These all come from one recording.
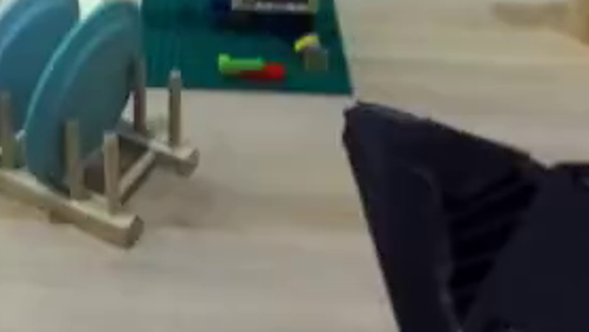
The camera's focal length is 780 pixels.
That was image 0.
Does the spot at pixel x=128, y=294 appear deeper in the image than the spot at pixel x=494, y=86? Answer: no
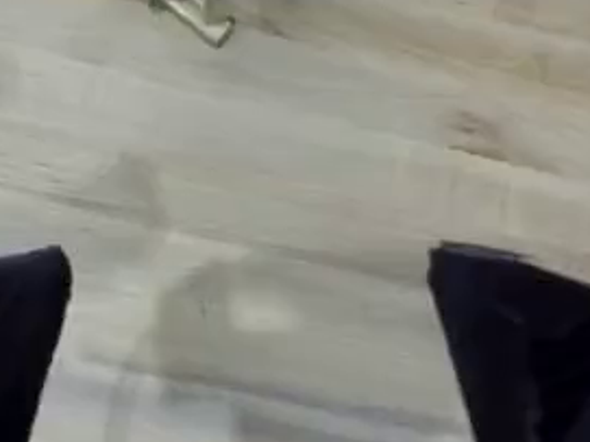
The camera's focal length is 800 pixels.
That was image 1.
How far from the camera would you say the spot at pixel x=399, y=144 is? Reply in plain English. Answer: From the lens, the spot at pixel x=399, y=144 is about 51.6 centimeters away.
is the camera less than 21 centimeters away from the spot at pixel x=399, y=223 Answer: no
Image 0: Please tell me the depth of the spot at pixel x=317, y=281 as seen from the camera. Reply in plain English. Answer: Looking through the camera, the spot at pixel x=317, y=281 is about 44.3 centimeters away.
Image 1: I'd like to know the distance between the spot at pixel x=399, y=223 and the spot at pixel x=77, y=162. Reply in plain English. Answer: From the spot at pixel x=399, y=223 to the spot at pixel x=77, y=162 it is 20.6 centimeters.
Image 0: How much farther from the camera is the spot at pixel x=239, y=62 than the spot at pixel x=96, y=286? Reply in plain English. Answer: The range offset of the spot at pixel x=239, y=62 beyond the spot at pixel x=96, y=286 is 13.3 centimeters.
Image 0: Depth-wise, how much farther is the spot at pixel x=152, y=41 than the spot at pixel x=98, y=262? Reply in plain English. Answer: The offset in depth of the spot at pixel x=152, y=41 relative to the spot at pixel x=98, y=262 is 15.3 centimeters.
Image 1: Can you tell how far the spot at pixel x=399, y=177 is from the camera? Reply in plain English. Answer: The range from the camera to the spot at pixel x=399, y=177 is 51.5 centimeters.
